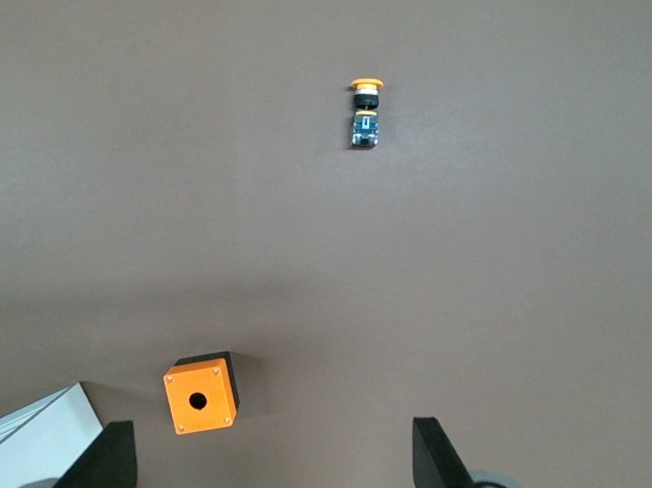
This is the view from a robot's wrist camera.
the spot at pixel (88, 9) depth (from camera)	58.5 cm
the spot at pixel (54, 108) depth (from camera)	59.5 cm
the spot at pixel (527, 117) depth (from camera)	60.7 cm
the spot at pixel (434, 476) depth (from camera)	12.2 cm
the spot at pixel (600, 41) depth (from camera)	60.0 cm
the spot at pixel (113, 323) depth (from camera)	62.1 cm
